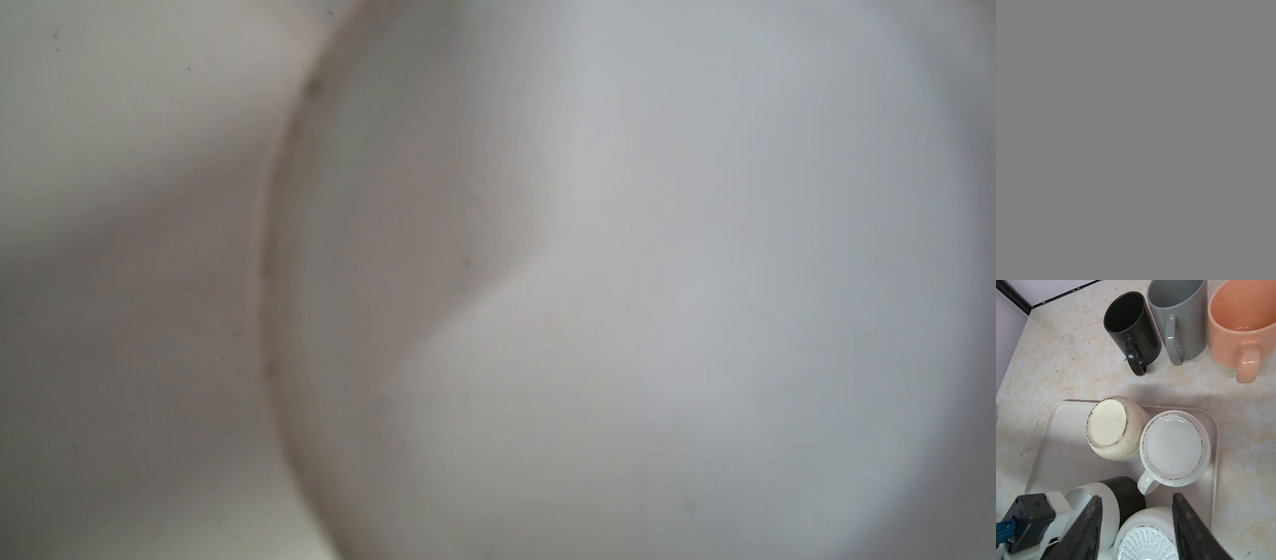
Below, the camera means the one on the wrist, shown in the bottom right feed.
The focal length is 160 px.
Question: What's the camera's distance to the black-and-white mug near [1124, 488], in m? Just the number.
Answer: 0.234

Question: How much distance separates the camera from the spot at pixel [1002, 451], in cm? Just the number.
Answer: 46.2

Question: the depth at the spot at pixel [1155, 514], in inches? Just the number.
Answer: 6.8

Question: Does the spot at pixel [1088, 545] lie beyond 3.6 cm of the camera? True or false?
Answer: true

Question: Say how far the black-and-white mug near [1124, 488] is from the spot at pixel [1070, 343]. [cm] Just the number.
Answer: 42.8

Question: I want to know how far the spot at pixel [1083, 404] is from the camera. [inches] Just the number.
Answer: 14.4

